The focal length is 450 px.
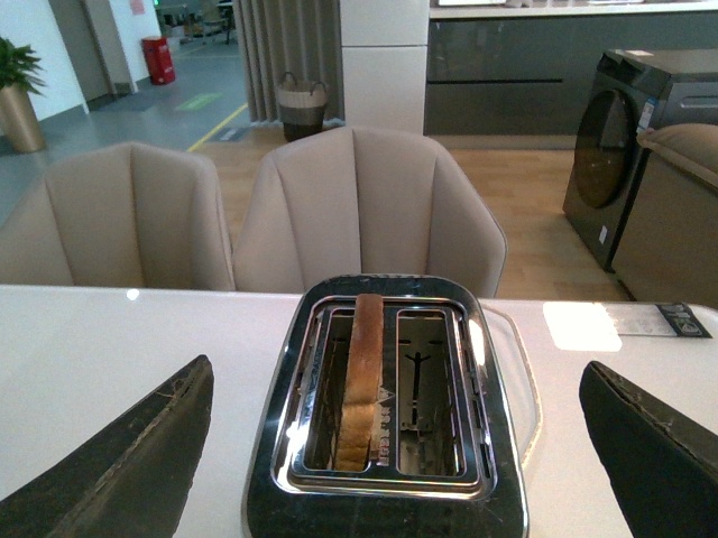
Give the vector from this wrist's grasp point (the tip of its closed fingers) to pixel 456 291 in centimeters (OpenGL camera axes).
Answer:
(7.4, 0.8, -27.5)

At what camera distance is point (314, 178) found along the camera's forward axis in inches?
33.03

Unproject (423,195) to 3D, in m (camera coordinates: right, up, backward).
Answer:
(0.124, 0.152, -0.863)

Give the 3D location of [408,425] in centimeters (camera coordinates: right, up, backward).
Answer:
(4.9, -14.8, -43.6)

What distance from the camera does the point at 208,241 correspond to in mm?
762

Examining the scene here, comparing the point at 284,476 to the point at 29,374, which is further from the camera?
the point at 29,374

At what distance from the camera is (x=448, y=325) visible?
0.346m

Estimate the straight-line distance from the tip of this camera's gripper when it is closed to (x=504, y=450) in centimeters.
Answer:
18.4

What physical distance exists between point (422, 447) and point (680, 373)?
362 mm

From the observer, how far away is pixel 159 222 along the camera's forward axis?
2.708 ft

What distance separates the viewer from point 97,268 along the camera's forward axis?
866 millimetres

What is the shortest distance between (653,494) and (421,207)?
81.1 cm

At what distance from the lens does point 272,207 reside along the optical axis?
806 millimetres

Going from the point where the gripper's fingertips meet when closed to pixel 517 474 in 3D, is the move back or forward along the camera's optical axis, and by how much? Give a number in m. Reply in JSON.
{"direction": "forward", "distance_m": 0.137}

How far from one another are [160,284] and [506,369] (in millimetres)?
649

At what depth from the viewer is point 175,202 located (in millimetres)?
805

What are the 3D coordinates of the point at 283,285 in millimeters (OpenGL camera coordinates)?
(-140, -20, -828)

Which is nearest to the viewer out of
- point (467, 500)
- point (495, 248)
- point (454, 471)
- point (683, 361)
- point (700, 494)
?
point (700, 494)

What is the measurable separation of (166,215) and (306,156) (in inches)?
11.01

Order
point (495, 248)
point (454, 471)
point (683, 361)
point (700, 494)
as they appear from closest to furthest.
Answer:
point (700, 494) < point (454, 471) < point (683, 361) < point (495, 248)

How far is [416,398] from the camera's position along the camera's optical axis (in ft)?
1.352

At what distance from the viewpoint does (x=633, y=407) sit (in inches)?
3.24

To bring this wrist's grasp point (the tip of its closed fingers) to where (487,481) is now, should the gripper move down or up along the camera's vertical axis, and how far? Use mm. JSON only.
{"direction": "down", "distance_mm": 87}

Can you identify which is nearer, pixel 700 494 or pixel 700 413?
pixel 700 494

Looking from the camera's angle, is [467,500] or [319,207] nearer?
[467,500]

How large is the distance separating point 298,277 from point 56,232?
46.8 centimetres

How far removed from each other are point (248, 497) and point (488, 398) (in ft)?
0.504
